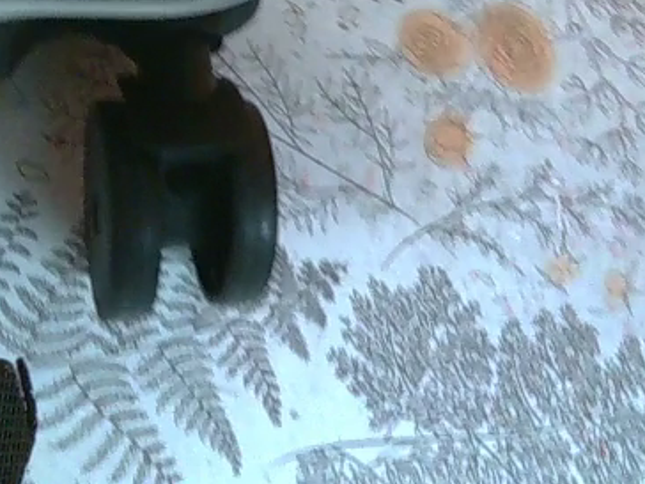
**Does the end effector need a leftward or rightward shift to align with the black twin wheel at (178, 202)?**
The answer is left.

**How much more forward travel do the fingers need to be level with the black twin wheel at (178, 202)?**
Around 6.8 cm forward.

